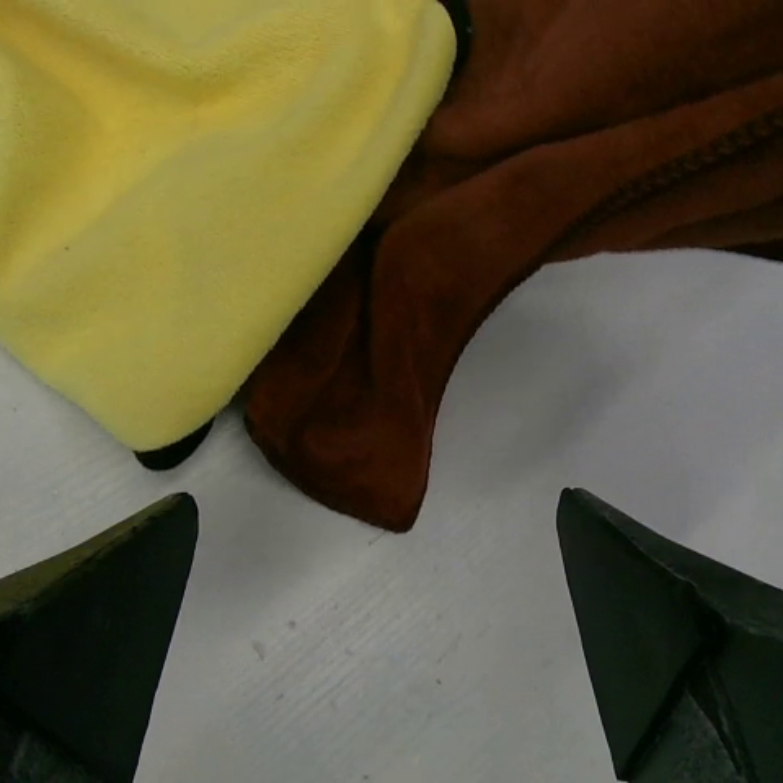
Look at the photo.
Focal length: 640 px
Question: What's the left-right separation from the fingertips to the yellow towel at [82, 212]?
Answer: 0.118 metres left

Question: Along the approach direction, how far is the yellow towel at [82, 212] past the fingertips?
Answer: Roughly 0.135 metres

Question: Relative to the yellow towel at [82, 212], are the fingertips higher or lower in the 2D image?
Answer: Lower

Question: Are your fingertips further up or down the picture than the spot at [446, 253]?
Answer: Down

